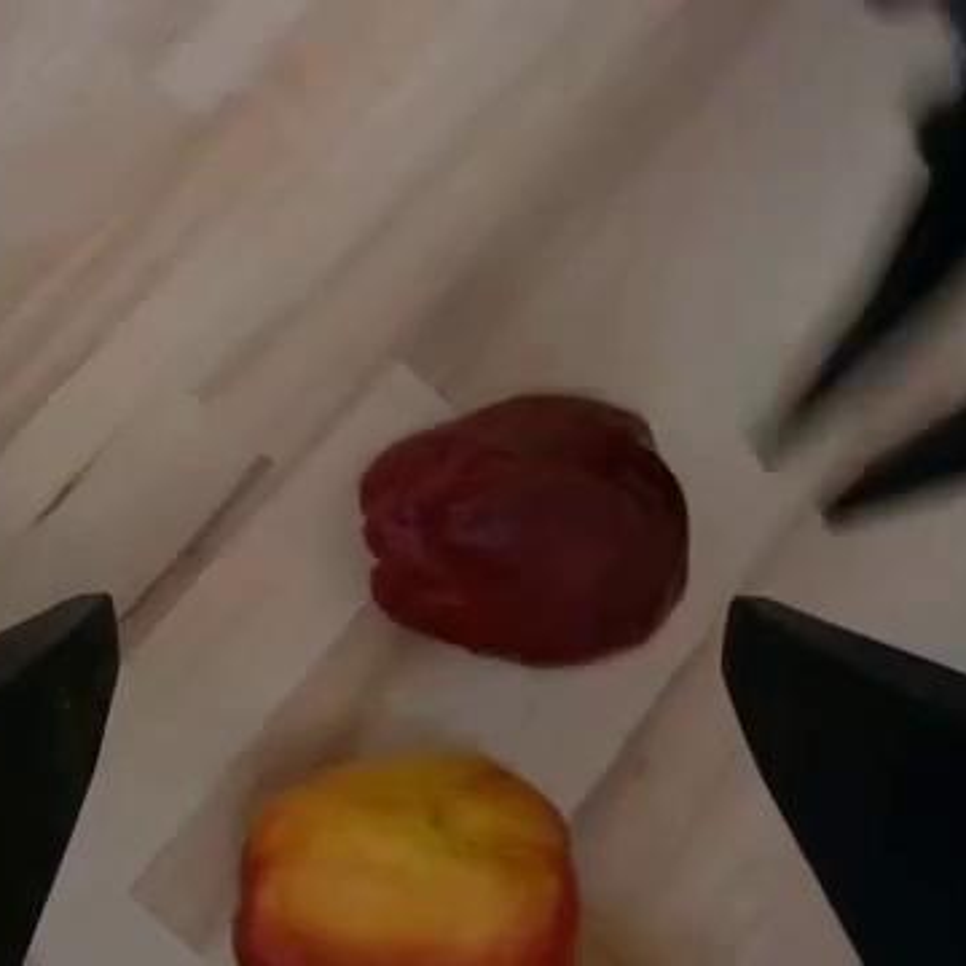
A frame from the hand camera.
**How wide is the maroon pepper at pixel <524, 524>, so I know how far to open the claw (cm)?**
I'd estimate 8.1 centimeters.

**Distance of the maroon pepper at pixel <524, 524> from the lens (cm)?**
It's roughly 20.9 centimeters from the lens.

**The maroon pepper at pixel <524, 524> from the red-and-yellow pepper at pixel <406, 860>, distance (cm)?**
approx 8.4 centimeters

